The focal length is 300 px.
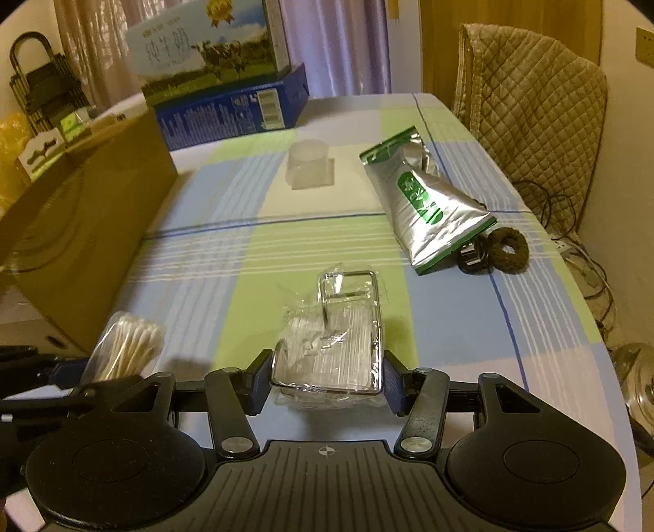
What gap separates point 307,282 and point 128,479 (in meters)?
0.225

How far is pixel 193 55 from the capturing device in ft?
1.249

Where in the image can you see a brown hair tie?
[509,246]

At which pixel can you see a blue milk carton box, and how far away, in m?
(229,107), 0.459 m

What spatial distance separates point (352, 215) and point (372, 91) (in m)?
1.217

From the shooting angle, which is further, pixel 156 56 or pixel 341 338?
pixel 156 56

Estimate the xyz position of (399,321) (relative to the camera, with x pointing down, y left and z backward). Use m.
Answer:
(0.030, -0.056, -0.221)

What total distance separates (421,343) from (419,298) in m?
0.042

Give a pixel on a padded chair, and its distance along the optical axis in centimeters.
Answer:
[531, 102], 47.3 centimeters

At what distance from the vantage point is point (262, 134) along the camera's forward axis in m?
0.496

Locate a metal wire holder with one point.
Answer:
(335, 327)

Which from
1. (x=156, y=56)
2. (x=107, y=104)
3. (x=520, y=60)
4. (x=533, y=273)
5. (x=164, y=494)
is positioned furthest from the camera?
(x=107, y=104)

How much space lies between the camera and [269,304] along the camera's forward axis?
9.79 inches

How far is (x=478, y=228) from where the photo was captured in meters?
0.226

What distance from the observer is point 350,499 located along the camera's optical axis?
0.042 metres

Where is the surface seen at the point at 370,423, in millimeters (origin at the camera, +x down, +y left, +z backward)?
(87, -28, -171)

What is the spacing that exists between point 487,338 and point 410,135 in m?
0.258

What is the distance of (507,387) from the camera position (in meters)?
0.074

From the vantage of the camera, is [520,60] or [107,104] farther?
[107,104]

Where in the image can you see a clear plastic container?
[309,164]

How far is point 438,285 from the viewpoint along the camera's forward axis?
0.238 meters

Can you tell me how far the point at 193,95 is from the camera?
1.447 ft
